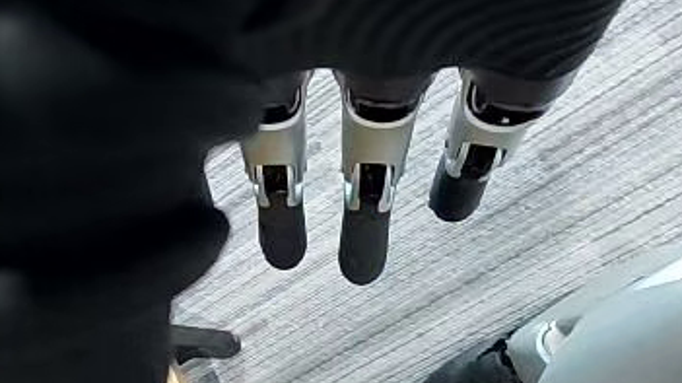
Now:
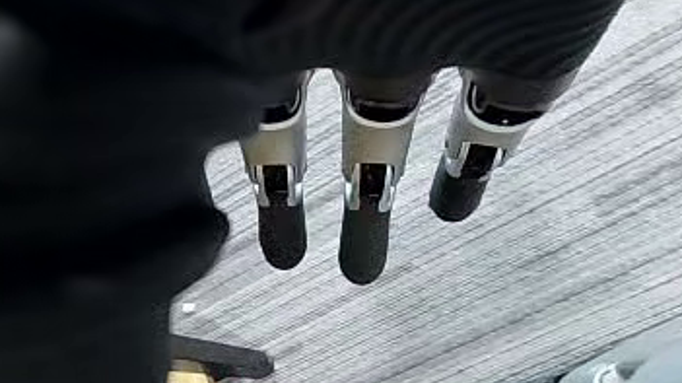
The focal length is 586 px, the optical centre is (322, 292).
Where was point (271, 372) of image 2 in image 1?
[238, 350]
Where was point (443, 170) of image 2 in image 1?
on the gripper
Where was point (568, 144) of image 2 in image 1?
hidden
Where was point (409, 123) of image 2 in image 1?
on the gripper
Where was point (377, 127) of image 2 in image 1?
on the gripper
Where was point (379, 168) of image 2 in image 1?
on the gripper
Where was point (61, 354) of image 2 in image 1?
on the gripper
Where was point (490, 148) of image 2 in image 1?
on the gripper
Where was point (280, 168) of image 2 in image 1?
on the gripper
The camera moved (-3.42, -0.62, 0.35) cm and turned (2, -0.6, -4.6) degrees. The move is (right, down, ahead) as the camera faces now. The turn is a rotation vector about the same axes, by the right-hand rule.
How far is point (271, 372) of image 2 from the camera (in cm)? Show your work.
Same point in image 1: (238, 350)
Lens distortion: small
Without the rotation = (238, 350) rotated by (-2, 0.6, 4.6) degrees = (239, 364)
Parallax in x = 239 - 271 = -32 px
Pixels from centre = 239 - 322 = -83 px
Depth = (focal length · move right - pixels from centre · move ahead) / parallax = (586 · (-3.42) - (-83) · 0.35) / (-32) = (-2004.12 - (-29.05)) / (-32) = -1975.07 / (-32) = 61.7 cm
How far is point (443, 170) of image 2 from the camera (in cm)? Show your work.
Same point in image 1: it moves with the camera, so can't triangulate
Depth by eye ≈ 16.8 cm
